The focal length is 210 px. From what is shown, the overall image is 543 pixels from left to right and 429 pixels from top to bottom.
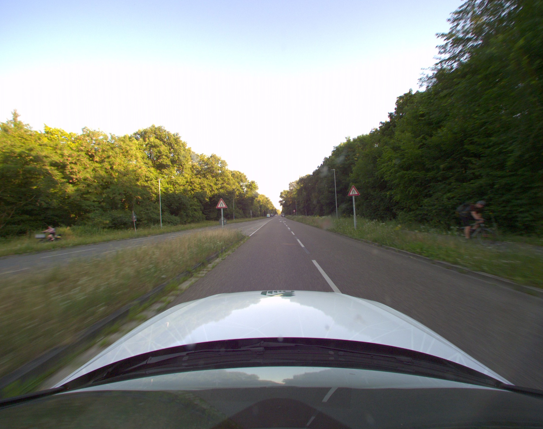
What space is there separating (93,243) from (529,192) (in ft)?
91.3

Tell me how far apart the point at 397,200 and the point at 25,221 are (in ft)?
139

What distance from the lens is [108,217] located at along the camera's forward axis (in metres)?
26.6

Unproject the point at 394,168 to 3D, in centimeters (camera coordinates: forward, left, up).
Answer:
(1429, -866, 322)

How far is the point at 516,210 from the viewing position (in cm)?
841

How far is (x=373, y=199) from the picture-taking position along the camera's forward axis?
21.0 metres

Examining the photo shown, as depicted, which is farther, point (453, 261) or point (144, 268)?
point (453, 261)

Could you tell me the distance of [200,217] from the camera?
51620mm

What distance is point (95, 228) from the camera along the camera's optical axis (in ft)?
79.4

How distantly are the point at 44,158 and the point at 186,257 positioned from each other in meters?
31.6

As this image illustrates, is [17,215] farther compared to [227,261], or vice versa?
[17,215]

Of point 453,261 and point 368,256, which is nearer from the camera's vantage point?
point 453,261

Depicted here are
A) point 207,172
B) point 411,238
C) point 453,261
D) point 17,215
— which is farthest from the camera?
point 207,172

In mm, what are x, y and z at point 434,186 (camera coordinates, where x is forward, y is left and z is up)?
(13057, -10497, 1769)

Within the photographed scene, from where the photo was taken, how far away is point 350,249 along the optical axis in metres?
8.87

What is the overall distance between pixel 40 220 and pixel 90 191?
6900 millimetres

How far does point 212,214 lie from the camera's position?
59.1m

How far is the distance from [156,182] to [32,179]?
15.3m

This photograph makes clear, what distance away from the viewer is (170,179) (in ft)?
139

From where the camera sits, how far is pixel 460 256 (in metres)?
5.64

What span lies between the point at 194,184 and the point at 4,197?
29.1 metres

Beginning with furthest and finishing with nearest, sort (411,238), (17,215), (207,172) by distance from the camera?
(207,172) > (17,215) > (411,238)

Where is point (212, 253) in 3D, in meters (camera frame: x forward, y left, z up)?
(7.67, 2.17, -1.43)
